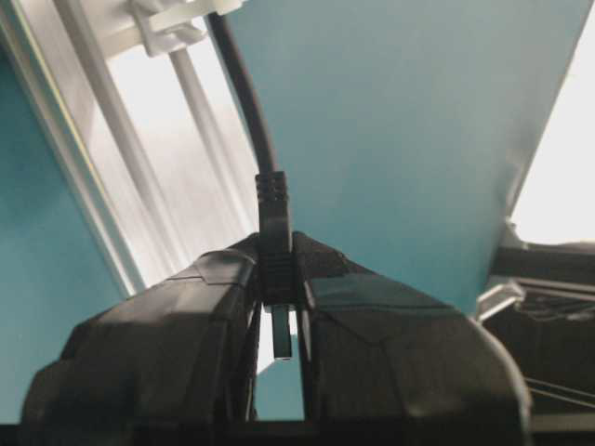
Input: So is the surface at (183, 274) further from the camera than 20 centimeters, would you say? True or false?
Output: False.
Input: Between the surface at (26, 168) and the surface at (363, 235), how far is it (centimetres)? A rough figure will do.
Output: 16
Input: does the surface at (383, 258) sit further than 20 centimeters away from the lens
True or false?
Output: True.
Input: I'd like to know which is nearer the camera: the surface at (271, 217) or the surface at (26, 168).
Output: surface at (271, 217)
Input: How far back from the lens is the surface at (31, 321) (centimetres)? A rough figure will do.
Output: 20
Input: The surface at (575, 150) — depth (centimetres)? A rough figure will do.
Output: 43
